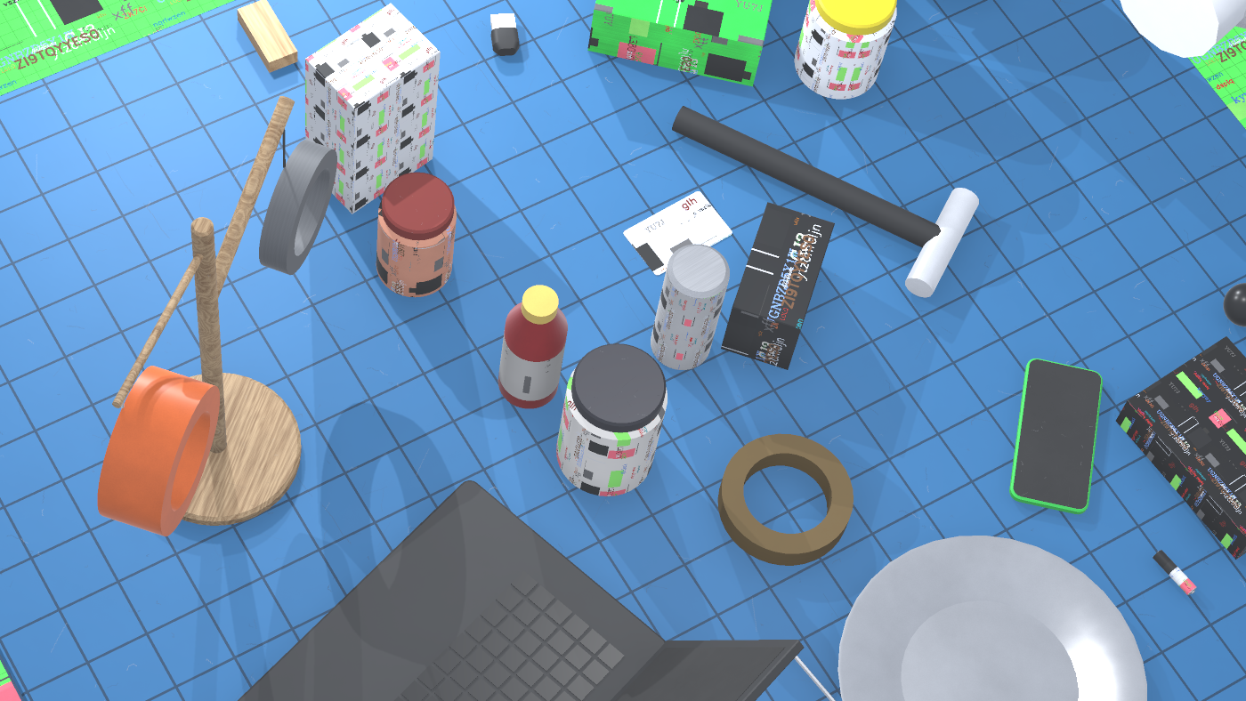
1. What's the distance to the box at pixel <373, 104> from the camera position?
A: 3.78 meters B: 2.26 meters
B
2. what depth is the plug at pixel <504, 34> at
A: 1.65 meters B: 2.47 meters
B
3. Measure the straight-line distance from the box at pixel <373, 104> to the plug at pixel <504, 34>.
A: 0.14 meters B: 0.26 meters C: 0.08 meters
B
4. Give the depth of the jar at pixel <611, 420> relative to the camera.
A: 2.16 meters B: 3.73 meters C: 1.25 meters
A
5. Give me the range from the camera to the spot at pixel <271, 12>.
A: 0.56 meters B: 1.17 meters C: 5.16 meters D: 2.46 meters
D
